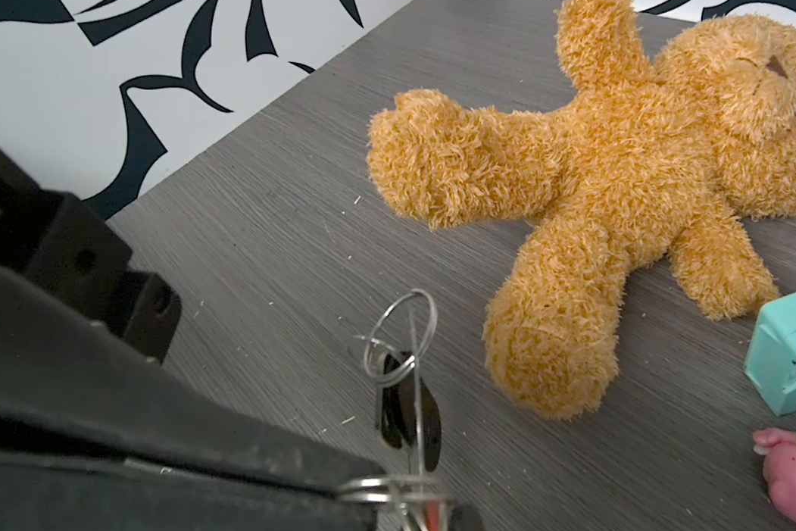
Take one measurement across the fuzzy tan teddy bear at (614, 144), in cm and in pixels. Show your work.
Physical size ≈ 19.6 cm
Endpoints: (557, 51), (721, 317)
Size in pixels = √((721 - 557)² + (317 - 51)²) = 312 px
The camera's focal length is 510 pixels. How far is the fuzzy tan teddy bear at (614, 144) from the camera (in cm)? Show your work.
Depth = focal length · physical size / size in pixels = 510 · 19.6 / 312 = 32.0 cm
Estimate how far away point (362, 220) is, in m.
0.46
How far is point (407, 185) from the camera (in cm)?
27.5
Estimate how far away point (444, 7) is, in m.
0.71
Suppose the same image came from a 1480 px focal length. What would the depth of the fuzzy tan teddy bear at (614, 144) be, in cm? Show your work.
Depth = focal length · physical size / size in pixels = 1480 · 19.6 / 312 = 93.0 cm
